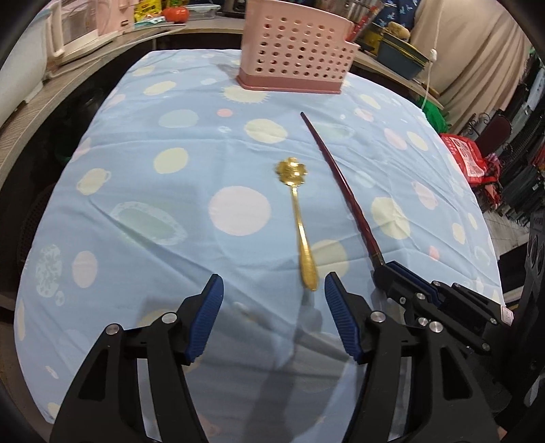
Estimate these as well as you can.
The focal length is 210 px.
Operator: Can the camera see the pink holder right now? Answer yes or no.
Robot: yes
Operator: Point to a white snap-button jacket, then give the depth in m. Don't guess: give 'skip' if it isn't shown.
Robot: skip
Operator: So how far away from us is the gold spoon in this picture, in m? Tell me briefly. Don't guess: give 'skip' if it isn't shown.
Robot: About 0.169 m from the camera.
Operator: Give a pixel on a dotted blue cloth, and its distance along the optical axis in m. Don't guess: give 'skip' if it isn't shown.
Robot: (170, 204), 0.155 m
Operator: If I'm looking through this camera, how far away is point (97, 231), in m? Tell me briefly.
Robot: Roughly 0.129 m from the viewpoint.
